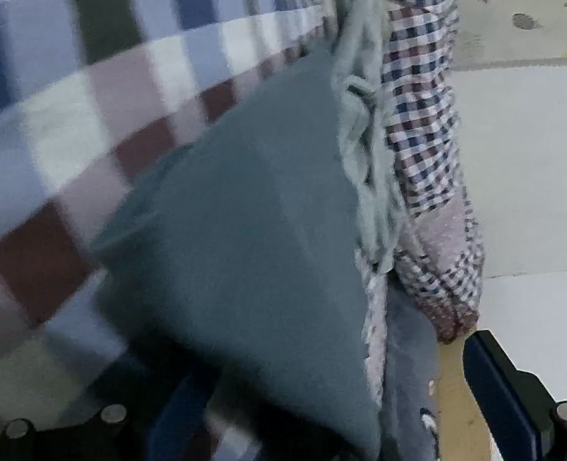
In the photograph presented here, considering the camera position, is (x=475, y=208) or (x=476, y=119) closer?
(x=476, y=119)

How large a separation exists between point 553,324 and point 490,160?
0.84 m

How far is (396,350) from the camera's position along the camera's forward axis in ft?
3.70

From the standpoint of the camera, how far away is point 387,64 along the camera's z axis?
0.79 m

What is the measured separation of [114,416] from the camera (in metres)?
0.07

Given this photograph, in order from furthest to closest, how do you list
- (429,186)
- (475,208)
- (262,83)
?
(475,208) → (429,186) → (262,83)

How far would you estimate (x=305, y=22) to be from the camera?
1.011 ft

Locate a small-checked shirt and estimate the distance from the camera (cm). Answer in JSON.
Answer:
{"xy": [421, 57], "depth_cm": 76.2}

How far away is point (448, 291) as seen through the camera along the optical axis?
1217 mm

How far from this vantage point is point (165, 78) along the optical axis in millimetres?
111

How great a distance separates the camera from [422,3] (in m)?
0.68

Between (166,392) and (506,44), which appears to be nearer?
(166,392)

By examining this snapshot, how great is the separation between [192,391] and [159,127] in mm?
78

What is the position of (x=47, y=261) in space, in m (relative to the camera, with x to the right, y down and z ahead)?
(-0.058, 0.007, 0.079)

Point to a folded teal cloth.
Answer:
(250, 228)

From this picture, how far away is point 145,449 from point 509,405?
8.5 cm

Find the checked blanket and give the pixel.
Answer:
(12, 70)

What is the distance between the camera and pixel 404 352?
1128 mm

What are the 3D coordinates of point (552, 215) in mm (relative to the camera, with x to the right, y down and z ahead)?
(1235, -76, 1403)

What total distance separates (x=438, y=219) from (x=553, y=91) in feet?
2.54

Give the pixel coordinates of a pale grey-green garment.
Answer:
[365, 131]
